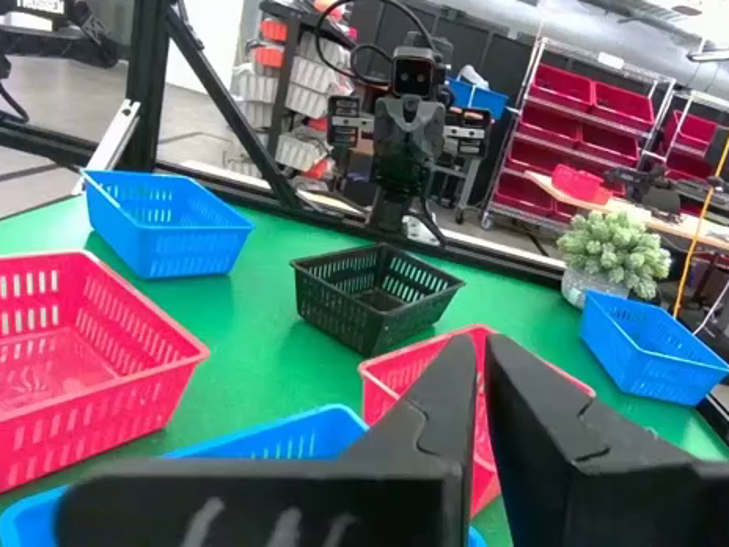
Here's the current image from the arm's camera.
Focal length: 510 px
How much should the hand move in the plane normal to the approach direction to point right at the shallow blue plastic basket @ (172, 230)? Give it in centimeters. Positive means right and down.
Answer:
(-23.3, 6.8)
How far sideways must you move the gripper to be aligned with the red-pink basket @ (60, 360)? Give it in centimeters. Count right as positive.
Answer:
-24.8
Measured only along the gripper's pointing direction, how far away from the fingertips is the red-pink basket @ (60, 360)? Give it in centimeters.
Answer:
18.8
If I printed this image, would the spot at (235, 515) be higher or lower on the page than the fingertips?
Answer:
lower
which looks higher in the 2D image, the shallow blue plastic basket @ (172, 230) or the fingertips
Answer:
the shallow blue plastic basket @ (172, 230)
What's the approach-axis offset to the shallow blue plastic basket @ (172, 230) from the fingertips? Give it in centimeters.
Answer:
32.7
